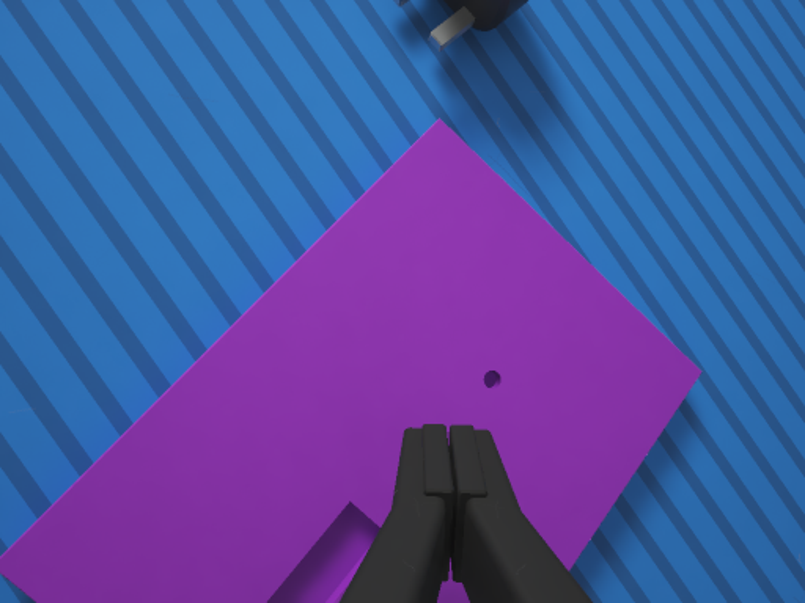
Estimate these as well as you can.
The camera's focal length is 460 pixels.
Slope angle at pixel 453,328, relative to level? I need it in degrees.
0
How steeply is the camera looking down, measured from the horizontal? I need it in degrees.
77
